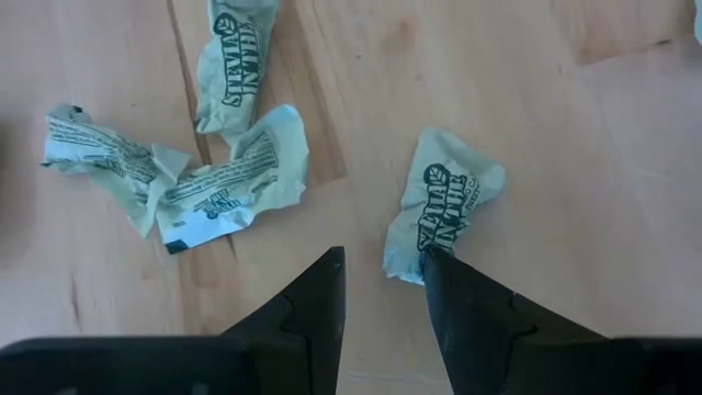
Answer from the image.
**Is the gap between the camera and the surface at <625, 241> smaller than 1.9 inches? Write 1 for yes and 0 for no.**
0

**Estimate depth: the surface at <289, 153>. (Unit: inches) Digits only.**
4.2

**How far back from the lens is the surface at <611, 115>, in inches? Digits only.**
4.7

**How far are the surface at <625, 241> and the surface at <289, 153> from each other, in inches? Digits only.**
4.3

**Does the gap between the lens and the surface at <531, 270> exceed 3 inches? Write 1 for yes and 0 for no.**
1

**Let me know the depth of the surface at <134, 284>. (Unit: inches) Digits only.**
4.6

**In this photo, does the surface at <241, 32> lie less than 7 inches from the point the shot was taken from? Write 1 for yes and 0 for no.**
1

